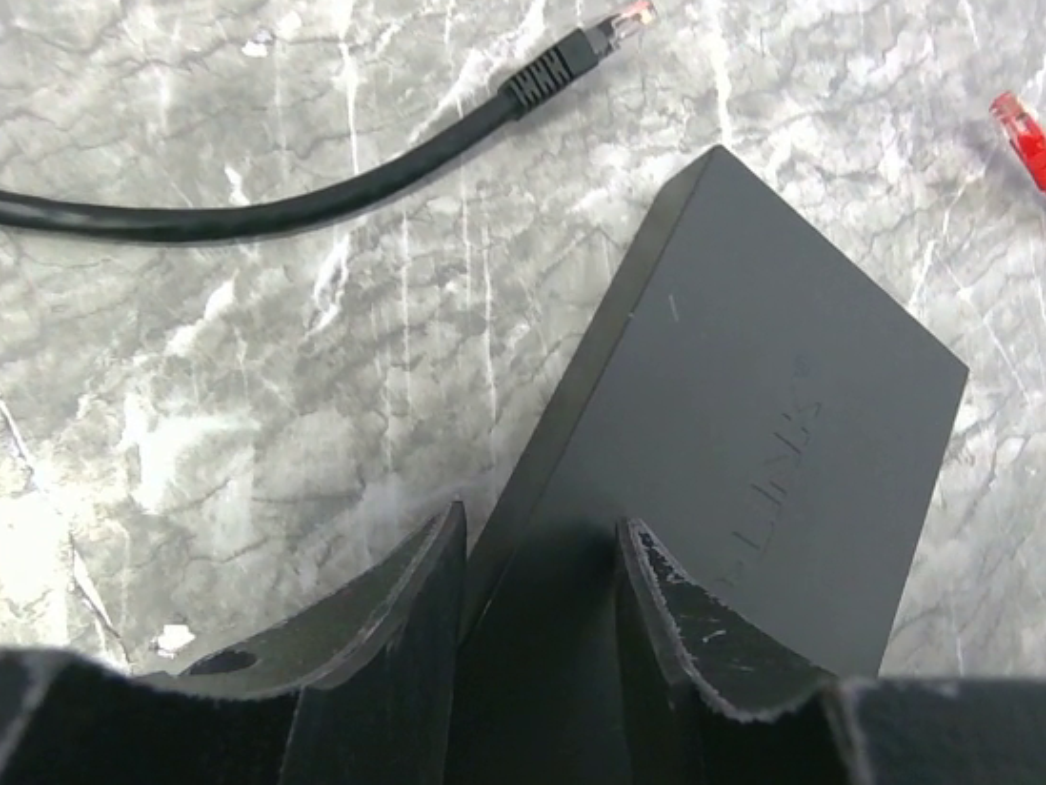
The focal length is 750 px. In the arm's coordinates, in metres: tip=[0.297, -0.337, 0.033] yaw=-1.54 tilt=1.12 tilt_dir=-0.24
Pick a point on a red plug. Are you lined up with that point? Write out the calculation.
Red plug: at (1027, 140)
Where the gripper would land if lowered vertically: (545, 533)
Error right in the picture ≈ 0.185 m
Error up in the picture ≈ 0.143 m
Picture right, in the arm's axes = (cos(yaw), sin(yaw)) = (cos(-1.54), sin(-1.54)) = (0.031, -1.000)
Picture up, in the arm's axes = (-sin(yaw), cos(yaw)) = (1.000, 0.031)
Move = error right × picture right + error up × picture up = 0.185 × (0.031, -1.000) + 0.143 × (1.000, 0.031) = (0.149, -0.181) m
New position = tip + move = (0.297, -0.337) + (0.149, -0.181) = (0.446, -0.518) m
Distance to move = √(0.149² + (-0.181)²) = 0.234 m
Lined up (within 0.02 m)? 0.234 ≥ 0.02, so no
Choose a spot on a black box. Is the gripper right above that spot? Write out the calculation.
Black box: at (753, 402)
Where the gripper would land if lowered vertically: (545, 533)
Error right in the picture ≈ 0.050 m
Error up in the picture ≈ 0.031 m
Picture right, in the arm's axes = (cos(yaw), sin(yaw)) = (cos(-1.54), sin(-1.54)) = (0.031, -1.000)
Picture up, in the arm's axes = (-sin(yaw), cos(yaw)) = (1.000, 0.031)
Move = error right × picture right + error up × picture up = 0.050 × (0.031, -1.000) + 0.031 × (1.000, 0.031) = (0.033, -0.049) m
New position = tip + move = (0.297, -0.337) + (0.033, -0.049) = (0.330, -0.386) m
Distance to move = √(0.033² + (-0.049)²) = 0.059 m
Lined up (within 0.02 m)? 0.059 ≥ 0.02, so no
